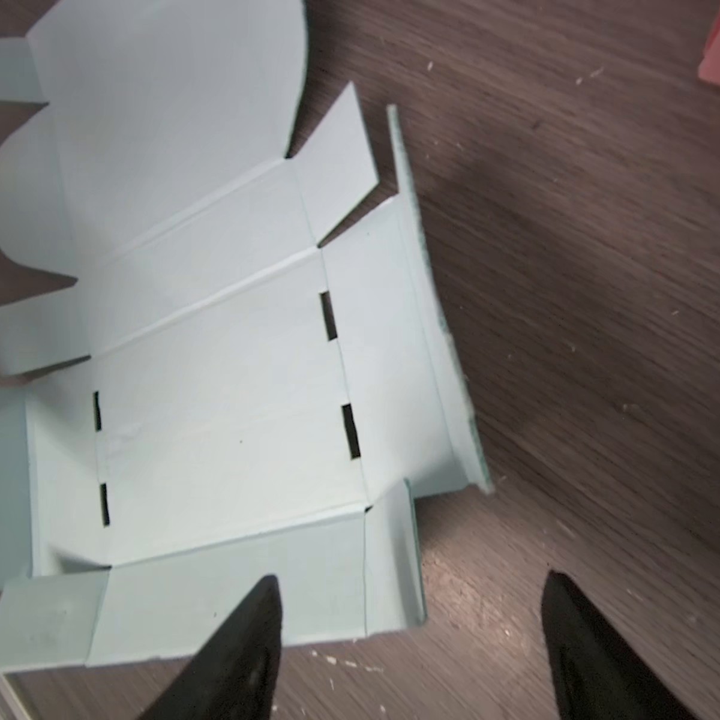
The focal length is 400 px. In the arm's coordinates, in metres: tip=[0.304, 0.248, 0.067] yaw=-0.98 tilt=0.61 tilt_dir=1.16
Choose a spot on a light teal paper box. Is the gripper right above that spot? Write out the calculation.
Light teal paper box: pixel (251, 428)
Going straight down, the gripper lands at: (476, 517)
Offset right in the picture ≈ -0.099 m
Offset up in the picture ≈ 0.026 m
Picture right, in the arm's axes = (cos(yaw), sin(yaw)) = (cos(-0.98), sin(-0.98)) = (0.557, -0.830)
Picture up, in the arm's axes = (-sin(yaw), cos(yaw)) = (0.830, 0.557)
Move = offset right * picture right + offset up * picture up = -0.099 * (0.557, -0.830) + 0.026 * (0.830, 0.557) = (-0.034, 0.097) m
New position = tip + move = (0.304, 0.248) + (-0.034, 0.097) = (0.270, 0.345) m
Length of the move = sqrt((-0.034)^2 + 0.097^2) = 0.103 m
Lined up (within 0.02 m)? 0.103 >= 0.02, so no
